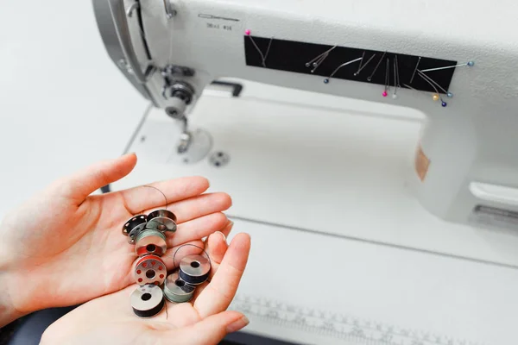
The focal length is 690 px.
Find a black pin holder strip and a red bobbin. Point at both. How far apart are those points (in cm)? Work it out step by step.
Black pin holder strip: at (344, 54), depth ≈ 44.3 cm
Red bobbin: at (149, 270), depth ≈ 44.9 cm
Offset in the image plane ≈ 18.8 cm
Depth offset = 44.9 - 44.3 = 0.6 cm
Straight-line distance = √(offset in the image plane² + depth offset²) = √(18.8² + 0.6²) = 18.8 cm
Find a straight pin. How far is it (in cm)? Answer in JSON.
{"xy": [451, 66], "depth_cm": 43.0}
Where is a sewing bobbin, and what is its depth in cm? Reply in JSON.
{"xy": [148, 301], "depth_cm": 43.2}
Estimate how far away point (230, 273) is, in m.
0.423
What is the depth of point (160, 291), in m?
0.439
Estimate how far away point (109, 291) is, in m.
0.454
